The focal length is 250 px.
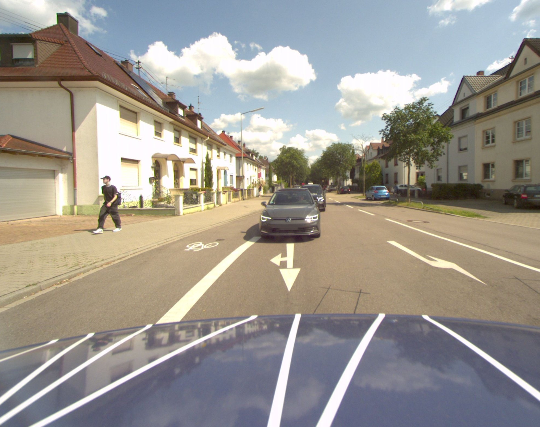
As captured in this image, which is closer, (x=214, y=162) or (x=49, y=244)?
(x=49, y=244)

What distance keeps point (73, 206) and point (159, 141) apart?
6.72 meters

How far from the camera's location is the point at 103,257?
6389 mm

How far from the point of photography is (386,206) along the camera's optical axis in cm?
1859

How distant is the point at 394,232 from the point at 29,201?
1481cm

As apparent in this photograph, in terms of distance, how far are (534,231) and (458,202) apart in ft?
42.4

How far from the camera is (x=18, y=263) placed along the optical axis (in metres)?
5.97

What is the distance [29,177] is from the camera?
1172 cm

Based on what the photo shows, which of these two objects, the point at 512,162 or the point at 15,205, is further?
the point at 512,162

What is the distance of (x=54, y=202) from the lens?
41.9 feet

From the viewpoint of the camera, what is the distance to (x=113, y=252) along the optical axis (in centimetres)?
684

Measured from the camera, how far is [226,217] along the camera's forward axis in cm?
1296

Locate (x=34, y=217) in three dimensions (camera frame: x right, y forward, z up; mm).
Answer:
(-9973, 12040, -104)

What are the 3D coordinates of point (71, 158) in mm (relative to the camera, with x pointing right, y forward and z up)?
(-9045, 12510, 2606)

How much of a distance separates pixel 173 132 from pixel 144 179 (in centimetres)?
521

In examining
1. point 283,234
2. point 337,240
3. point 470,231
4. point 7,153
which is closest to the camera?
point 283,234

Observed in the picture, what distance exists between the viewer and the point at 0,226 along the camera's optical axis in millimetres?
10839

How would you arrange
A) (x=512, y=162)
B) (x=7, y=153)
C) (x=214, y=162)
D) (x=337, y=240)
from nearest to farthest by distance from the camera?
(x=337, y=240) < (x=7, y=153) < (x=512, y=162) < (x=214, y=162)

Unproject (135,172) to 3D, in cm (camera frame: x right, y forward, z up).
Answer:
(-775, 1543, 249)

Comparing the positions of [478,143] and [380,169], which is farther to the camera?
[380,169]

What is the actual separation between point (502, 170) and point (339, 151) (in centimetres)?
3109

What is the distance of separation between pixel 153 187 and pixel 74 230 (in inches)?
299

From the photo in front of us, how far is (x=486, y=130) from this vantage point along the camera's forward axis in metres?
19.1
